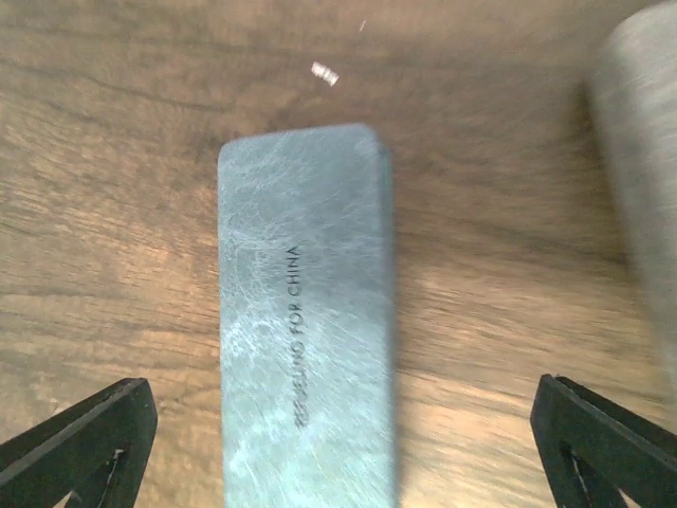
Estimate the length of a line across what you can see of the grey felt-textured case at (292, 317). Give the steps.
Real span ≈ 6.6 cm
Endpoints: (221, 318), (393, 316)
Span in the image = √((393 - 221)² + (318 - 316)²) = 172 px
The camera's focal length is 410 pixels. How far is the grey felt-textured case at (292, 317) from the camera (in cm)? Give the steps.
Distance = focal length × real span / span in the image = 410 × 6.6 / 172 = 15.7 cm
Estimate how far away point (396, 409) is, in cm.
17.7
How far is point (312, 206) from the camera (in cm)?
15.6
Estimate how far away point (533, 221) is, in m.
0.17
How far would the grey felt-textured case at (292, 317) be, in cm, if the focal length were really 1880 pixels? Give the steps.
Distance = focal length × real span / span in the image = 1880 × 6.6 / 172 = 72.1 cm
